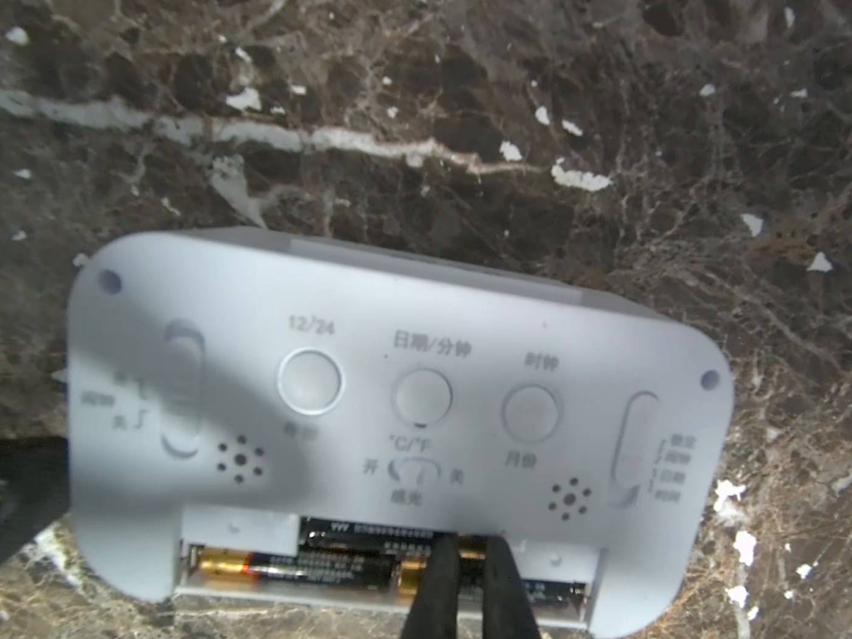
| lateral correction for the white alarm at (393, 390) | Left. |
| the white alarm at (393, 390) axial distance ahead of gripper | 0.005 m. |
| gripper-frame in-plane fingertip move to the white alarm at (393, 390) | 0.015 m to the left, 0.039 m up. |
